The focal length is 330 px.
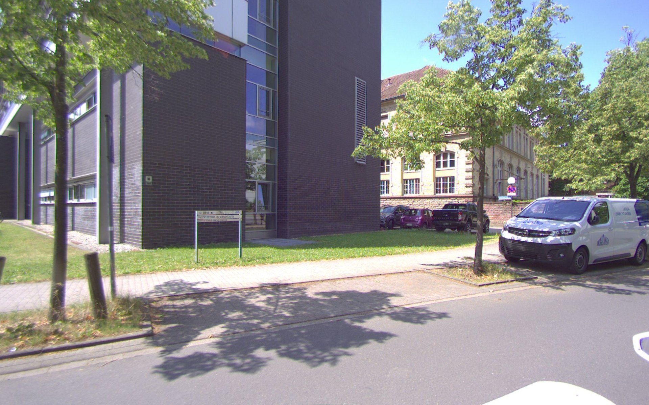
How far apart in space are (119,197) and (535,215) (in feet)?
43.1

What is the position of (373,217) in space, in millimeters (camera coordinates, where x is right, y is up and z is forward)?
(2803, -742, 20249)

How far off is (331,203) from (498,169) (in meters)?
29.4

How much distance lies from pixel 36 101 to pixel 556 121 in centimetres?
1045

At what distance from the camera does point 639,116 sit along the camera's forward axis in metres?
10.6

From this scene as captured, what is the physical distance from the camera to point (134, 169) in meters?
10.7

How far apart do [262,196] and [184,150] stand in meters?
5.07

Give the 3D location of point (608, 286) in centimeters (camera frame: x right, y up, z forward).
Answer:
(563, -157, 666)

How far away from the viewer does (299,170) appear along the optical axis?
15.6m

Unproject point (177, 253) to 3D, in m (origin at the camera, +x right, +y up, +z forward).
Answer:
(-4.03, -1.26, 8.99)

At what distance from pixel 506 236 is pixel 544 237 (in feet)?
3.27

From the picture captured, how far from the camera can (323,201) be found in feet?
55.6

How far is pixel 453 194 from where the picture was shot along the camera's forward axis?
31.5 meters

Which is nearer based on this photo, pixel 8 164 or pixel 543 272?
pixel 543 272

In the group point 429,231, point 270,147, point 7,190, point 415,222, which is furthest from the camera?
point 7,190

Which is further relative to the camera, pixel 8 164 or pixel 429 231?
pixel 8 164

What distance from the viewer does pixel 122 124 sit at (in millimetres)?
11484

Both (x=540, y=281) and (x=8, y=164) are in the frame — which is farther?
(x=8, y=164)

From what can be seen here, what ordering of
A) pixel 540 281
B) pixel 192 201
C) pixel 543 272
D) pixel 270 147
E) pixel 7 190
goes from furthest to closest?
pixel 7 190, pixel 270 147, pixel 192 201, pixel 543 272, pixel 540 281

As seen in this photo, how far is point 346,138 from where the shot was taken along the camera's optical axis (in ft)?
60.1

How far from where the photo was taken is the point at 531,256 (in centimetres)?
845

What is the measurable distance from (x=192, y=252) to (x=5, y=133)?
101 feet

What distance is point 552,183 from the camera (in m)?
70.7
